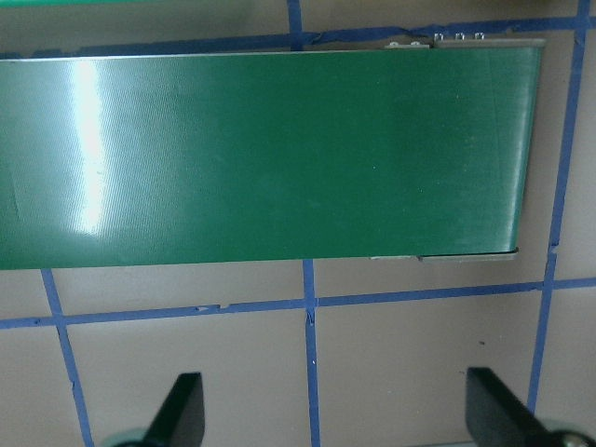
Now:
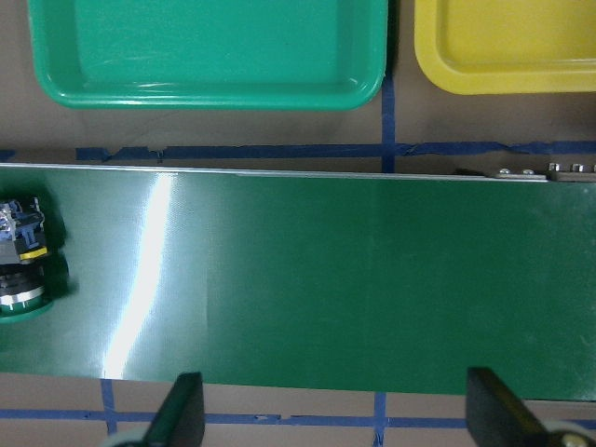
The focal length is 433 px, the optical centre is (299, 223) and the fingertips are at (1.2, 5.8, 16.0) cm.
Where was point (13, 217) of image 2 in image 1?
out of view
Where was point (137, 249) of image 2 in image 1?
[77, 140]
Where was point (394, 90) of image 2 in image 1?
out of view
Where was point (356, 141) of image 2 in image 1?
[265, 31]
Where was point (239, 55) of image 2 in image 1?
out of view
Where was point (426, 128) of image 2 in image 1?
[331, 15]
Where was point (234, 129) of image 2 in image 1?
[144, 26]
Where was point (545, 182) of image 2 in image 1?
[427, 50]
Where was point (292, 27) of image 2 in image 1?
out of view
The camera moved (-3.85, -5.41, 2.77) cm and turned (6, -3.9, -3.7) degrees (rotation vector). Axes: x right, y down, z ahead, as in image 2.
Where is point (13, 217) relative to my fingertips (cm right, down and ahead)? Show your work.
Match in image 1: out of view, so can't triangulate
Depth by eye ≈ 27.0 cm
Right of the camera = (x - centre x) · depth / focal length = (13 - 299) · 27.0 / 433 = -17.8 cm
Down from the camera = (y - centre y) · depth / focal length = (217 - 223) · 27.0 / 433 = -0.4 cm
Offset = (right, down, depth) - fingertips = (-17.8, -0.4, 27.0) - (1.2, 5.8, 16.0) = (-19.0, -6.2, 11.0) cm
Would closing now pinch that exact spot? no
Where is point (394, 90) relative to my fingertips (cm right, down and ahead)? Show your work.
Match in image 1: out of view, so can't triangulate
Depth by eye ≈ 32.6 cm
Right of the camera = (x - centre x) · depth / focal length = (394 - 299) · 32.6 / 433 = 7.2 cm
Down from the camera = (y - centre y) · depth / focal length = (90 - 223) · 32.6 / 433 = -10.0 cm
Offset = (right, down, depth) - fingertips = (7.2, -10.0, 32.6) - (1.2, 5.8, 16.0) = (6.0, -15.8, 16.6) cm
Would closing now pinch that exact spot? no
